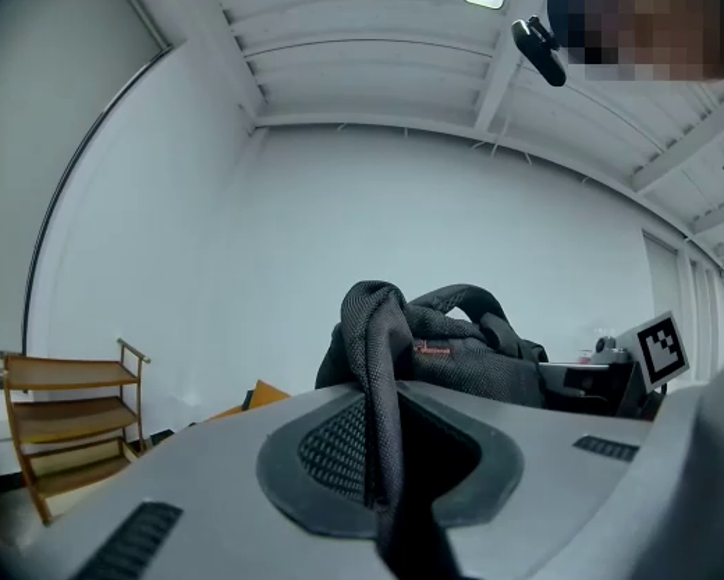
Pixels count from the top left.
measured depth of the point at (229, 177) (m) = 1.43
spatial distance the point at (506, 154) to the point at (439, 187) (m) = 0.76
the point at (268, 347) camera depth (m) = 1.26
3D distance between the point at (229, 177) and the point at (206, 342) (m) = 1.26
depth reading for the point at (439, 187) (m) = 1.31
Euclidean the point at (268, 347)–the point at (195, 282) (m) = 0.77
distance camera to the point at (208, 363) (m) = 1.28
